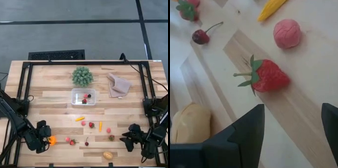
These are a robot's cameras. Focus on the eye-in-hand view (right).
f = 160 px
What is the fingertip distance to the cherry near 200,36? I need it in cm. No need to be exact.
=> about 21 centimeters
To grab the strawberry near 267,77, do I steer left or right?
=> left
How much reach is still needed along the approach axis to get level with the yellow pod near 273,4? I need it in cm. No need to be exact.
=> about 11 centimeters
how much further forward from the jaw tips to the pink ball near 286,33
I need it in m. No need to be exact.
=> about 0.06 meters
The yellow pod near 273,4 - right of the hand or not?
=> nope
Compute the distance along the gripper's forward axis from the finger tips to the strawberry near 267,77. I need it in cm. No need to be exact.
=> about 4 centimeters
